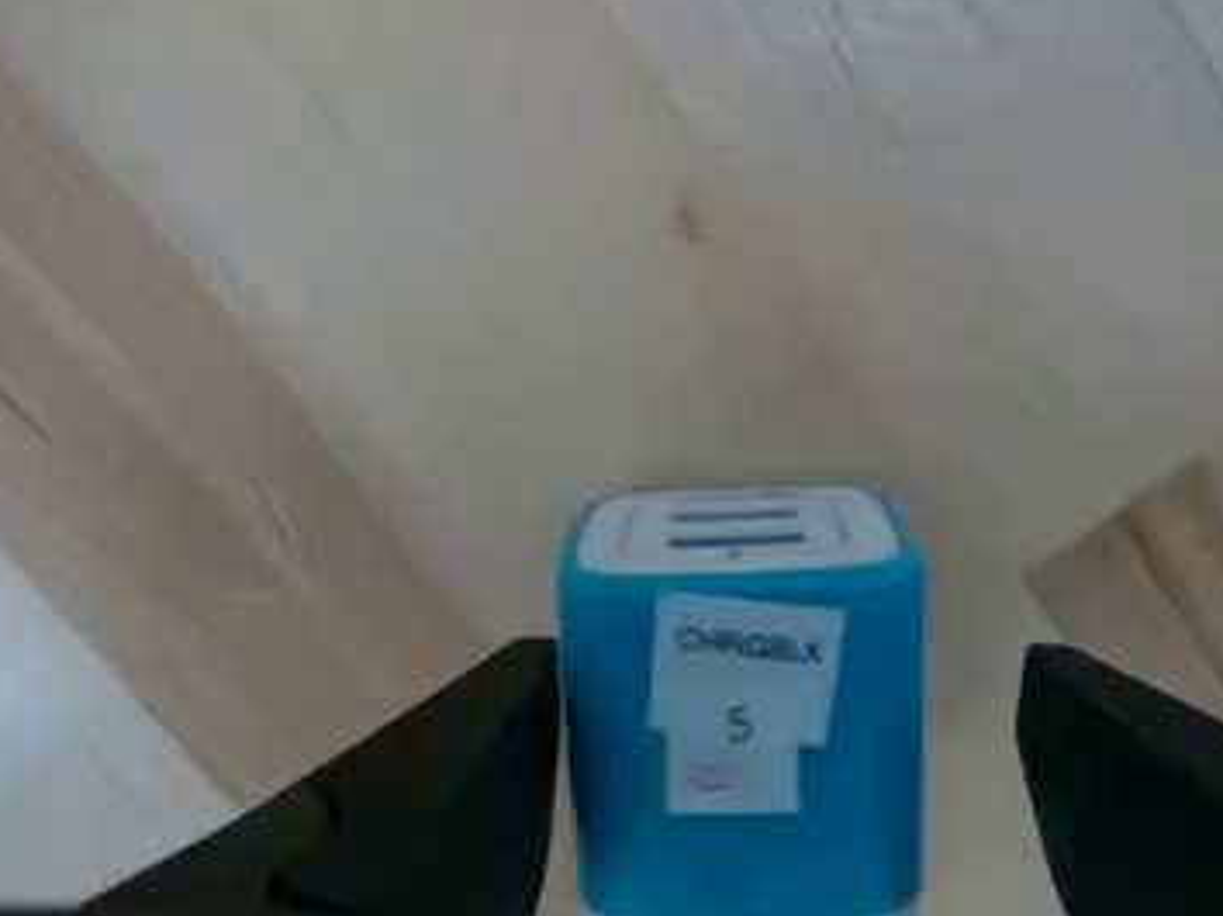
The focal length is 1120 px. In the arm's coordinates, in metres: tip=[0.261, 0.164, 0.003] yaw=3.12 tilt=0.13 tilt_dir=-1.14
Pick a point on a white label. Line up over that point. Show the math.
White label: pixel (741, 731)
Spot straight below the gripper: (800, 689)
Gap right in the picture ≈ -0.005 m
Gap up in the picture ≈ 0.007 m (measured in the arm's xy plane; from this camera angle, the point appears below the landing spot)
Picture right, in the arm's axes = (cos(yaw), sin(yaw)) = (cos(3.12), sin(3.12)) = (-1.000, 0.022)
Picture up, in the arm's axes = (-sin(yaw), cos(yaw)) = (-0.022, -1.000)
Move = gap right × picture right + gap up × picture up = -0.005 × (-1.000, 0.022) + 0.007 × (-0.022, -1.000) = (0.005, -0.007) m
Target = tip + move = (0.261, 0.164) + (0.005, -0.007) = (0.266, 0.157) m
Length of the move = √(0.005² + (-0.007)²) = 0.009 m
Lined up already (within 0.02 m)? 0.009 < 0.02, so yes
